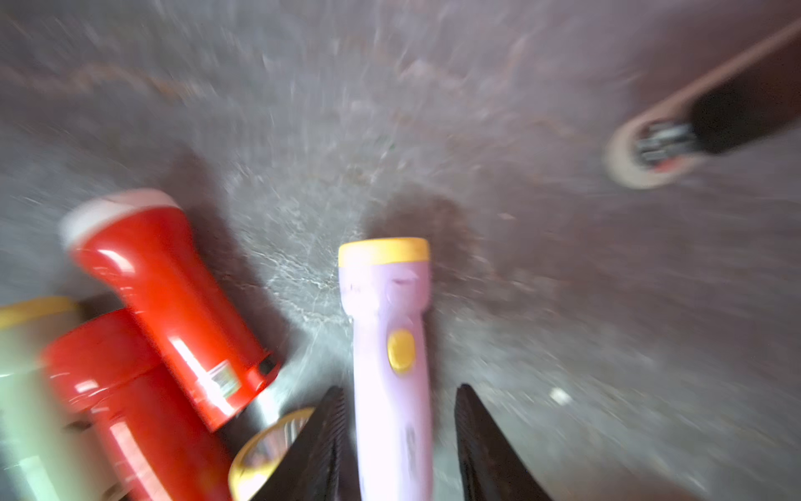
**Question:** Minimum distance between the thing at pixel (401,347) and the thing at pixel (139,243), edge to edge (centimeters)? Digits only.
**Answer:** 7

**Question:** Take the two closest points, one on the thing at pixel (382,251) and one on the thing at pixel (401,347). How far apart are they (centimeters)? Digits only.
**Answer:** 3

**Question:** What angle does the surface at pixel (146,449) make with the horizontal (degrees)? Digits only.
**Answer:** 12

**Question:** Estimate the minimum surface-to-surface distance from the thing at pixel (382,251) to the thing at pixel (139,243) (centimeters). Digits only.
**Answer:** 6

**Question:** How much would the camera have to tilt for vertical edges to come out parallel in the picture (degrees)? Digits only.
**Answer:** 86

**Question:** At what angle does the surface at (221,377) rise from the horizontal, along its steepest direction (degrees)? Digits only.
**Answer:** 9

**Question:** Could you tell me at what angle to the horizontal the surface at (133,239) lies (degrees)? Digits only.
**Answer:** 35

